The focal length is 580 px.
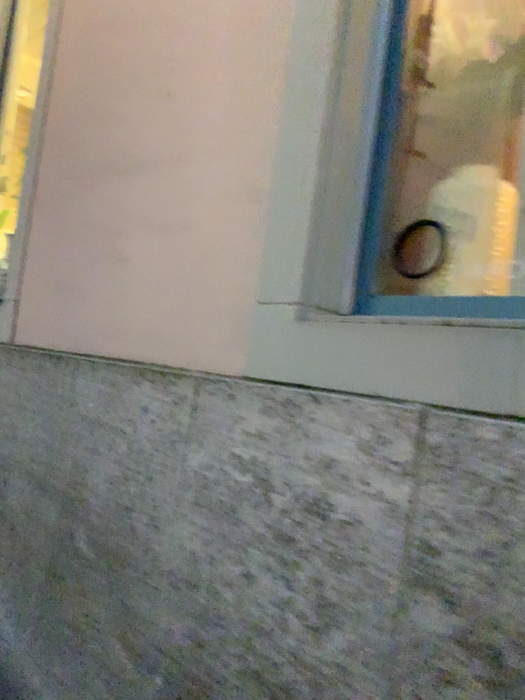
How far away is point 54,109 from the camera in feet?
7.41

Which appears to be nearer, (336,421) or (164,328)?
(336,421)

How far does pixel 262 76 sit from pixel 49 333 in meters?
1.16

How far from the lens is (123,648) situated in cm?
146

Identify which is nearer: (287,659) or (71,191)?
(287,659)

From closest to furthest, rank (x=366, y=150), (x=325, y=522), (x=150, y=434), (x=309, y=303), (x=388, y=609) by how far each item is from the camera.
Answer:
(x=388, y=609)
(x=325, y=522)
(x=309, y=303)
(x=366, y=150)
(x=150, y=434)

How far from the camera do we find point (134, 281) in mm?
1708

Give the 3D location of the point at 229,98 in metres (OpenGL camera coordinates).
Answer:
(-0.08, 0.64, -1.51)

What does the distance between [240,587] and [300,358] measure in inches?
19.7

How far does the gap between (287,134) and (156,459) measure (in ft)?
2.82

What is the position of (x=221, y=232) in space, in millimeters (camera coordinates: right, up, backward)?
(-101, 278, -1461)

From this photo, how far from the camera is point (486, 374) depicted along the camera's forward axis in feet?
3.08

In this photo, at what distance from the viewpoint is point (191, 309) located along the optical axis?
1.50 metres

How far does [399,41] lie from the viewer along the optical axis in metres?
1.38

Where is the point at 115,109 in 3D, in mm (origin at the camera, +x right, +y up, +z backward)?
(-490, 778, -1930)

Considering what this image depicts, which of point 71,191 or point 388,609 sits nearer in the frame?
point 388,609

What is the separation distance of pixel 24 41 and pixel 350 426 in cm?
304

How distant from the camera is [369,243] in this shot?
134 cm

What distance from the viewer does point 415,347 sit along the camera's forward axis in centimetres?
103

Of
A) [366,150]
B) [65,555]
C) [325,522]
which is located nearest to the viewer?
[325,522]

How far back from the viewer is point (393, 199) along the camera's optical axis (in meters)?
1.36

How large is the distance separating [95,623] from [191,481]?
535 mm

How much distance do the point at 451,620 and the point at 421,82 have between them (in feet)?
3.83
